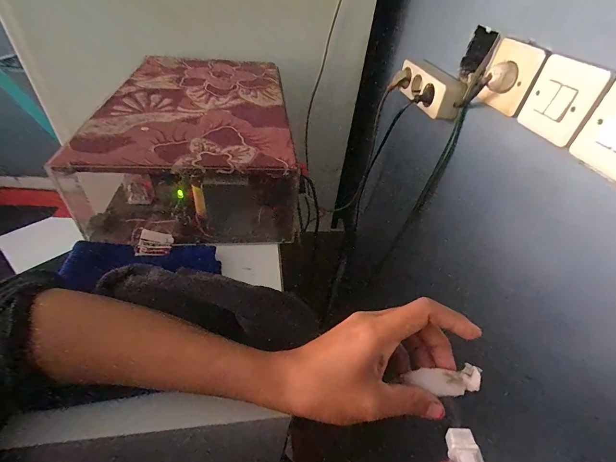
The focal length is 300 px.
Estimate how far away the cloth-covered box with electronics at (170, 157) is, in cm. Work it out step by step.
Edges: (46, 165), (299, 165)
Physical size ≈ 39.7 cm
Size in pixels = 299 − 46 = 253 px
Depth = focal length × physical size ÷ size in pixels = 300 × 39.7 ÷ 253 = 47.1 cm
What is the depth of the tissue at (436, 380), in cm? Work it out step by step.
Edges: (402, 381), (481, 371)
Physical size ≈ 5.8 cm
Size in pixels = √((481 − 402)² + (381 − 371)²) = 80 px
Depth = focal length × physical size ÷ size in pixels = 300 × 5.8 ÷ 80 = 21.8 cm
